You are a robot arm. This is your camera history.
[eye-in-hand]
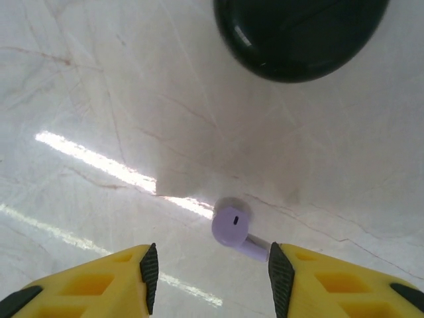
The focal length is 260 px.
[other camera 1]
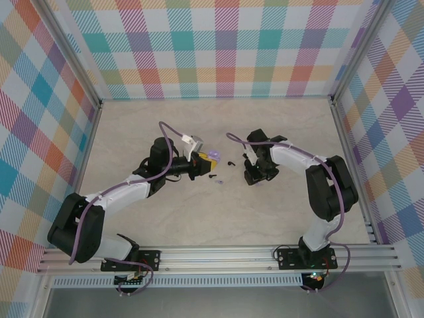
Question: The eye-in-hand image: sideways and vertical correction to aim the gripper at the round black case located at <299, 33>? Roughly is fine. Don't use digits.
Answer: two centimetres right / seven centimetres up

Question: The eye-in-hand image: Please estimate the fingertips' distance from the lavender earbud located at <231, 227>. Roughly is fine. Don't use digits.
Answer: two centimetres

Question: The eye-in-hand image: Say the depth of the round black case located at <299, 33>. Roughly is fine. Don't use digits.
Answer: seven centimetres

